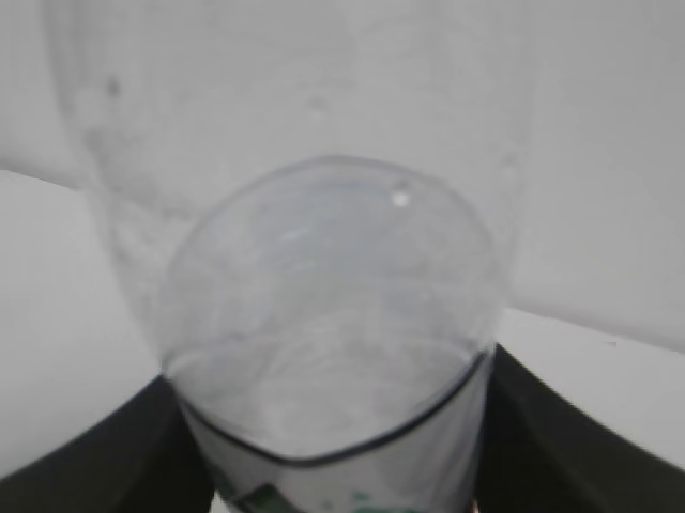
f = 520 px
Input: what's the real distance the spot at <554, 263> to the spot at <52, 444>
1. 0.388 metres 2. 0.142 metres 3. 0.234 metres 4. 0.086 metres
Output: 1
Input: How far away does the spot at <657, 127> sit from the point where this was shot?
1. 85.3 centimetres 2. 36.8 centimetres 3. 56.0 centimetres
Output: 2
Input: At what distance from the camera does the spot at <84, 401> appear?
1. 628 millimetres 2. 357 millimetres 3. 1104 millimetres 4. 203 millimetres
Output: 2
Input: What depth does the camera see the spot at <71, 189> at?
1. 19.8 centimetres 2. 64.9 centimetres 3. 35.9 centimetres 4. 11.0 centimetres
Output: 2
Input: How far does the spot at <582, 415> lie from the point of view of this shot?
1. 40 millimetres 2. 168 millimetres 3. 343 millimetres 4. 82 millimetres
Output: 4
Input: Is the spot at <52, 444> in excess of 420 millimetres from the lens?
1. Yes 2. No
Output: 2
